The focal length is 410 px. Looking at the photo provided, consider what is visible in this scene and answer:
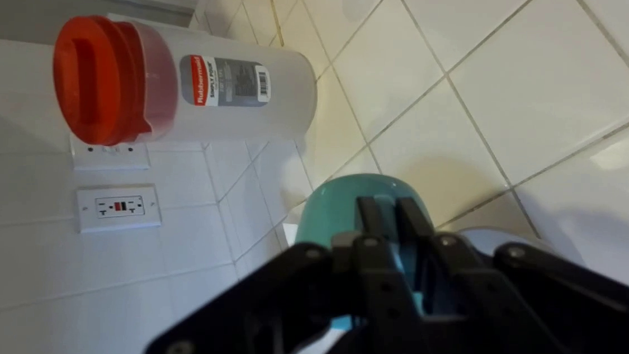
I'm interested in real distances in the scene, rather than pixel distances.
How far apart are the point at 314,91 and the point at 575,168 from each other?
29.5 cm

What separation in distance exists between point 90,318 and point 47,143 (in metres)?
0.269

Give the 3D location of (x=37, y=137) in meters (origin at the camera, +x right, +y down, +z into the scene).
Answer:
(-0.409, -0.058, 0.606)

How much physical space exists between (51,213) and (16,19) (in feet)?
1.186

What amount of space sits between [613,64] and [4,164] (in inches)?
27.12

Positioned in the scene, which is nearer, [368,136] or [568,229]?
[568,229]

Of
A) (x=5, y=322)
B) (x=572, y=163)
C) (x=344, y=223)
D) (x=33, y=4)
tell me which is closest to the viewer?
(x=344, y=223)

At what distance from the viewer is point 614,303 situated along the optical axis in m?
0.098

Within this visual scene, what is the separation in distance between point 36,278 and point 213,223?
0.848 ft

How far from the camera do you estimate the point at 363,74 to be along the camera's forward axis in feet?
1.422

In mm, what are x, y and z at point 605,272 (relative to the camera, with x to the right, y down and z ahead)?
(191, 62, 269)

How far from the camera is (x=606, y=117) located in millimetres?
265

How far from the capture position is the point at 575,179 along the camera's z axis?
28.0 cm

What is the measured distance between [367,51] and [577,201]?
0.796 ft

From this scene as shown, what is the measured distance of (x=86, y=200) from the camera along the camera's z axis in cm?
59.7

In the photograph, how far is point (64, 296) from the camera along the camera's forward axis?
52.8cm

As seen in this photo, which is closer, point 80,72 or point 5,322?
point 80,72

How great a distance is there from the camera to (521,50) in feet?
1.000

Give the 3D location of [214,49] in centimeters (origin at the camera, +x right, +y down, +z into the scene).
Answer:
(-10.1, -13.0, 41.9)

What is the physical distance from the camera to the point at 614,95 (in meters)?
0.261

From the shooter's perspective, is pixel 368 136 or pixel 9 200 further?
pixel 9 200

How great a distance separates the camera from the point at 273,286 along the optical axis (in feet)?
0.342

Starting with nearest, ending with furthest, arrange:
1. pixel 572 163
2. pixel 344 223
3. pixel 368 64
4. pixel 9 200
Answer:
pixel 344 223, pixel 572 163, pixel 368 64, pixel 9 200
